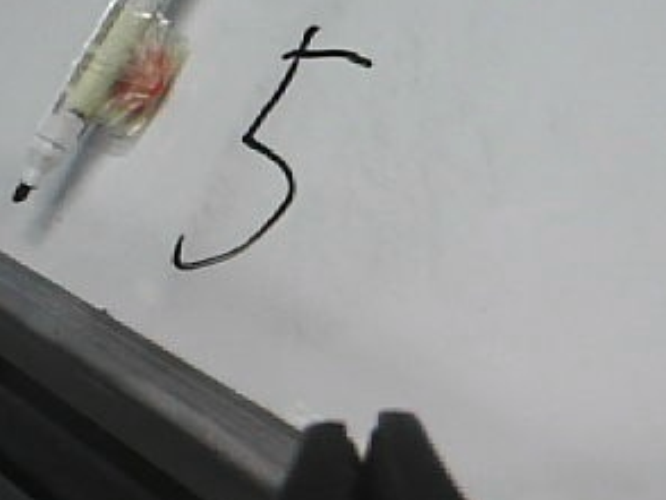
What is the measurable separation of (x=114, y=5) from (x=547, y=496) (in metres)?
0.244

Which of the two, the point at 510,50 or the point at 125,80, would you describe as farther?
the point at 125,80

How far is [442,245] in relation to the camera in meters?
0.329

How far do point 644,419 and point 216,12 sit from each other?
231mm

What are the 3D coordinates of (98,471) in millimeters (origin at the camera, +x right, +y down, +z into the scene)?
(-96, 90, 462)

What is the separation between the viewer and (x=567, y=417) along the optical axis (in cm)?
28.9

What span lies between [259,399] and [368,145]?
8.8 cm

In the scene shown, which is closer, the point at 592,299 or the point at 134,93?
the point at 592,299

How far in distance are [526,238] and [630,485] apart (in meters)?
0.075

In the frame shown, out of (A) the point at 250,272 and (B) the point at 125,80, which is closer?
(A) the point at 250,272

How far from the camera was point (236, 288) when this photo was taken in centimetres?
36.8

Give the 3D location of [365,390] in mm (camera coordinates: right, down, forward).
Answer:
(10, 41, 327)

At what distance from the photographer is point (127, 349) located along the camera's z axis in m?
0.380

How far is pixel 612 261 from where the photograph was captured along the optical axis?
0.297 metres

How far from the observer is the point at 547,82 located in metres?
0.327

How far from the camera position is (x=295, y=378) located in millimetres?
341

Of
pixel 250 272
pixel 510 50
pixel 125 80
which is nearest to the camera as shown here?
pixel 510 50

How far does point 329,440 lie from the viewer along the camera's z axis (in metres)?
0.108

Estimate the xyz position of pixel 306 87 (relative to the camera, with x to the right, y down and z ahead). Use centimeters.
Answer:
(-0.9, -5.7, 38.2)

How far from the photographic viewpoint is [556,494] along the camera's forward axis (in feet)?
0.930

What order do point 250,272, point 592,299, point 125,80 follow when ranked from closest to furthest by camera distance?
point 592,299, point 250,272, point 125,80

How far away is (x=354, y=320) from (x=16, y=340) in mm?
151

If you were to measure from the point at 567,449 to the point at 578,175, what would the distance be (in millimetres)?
77
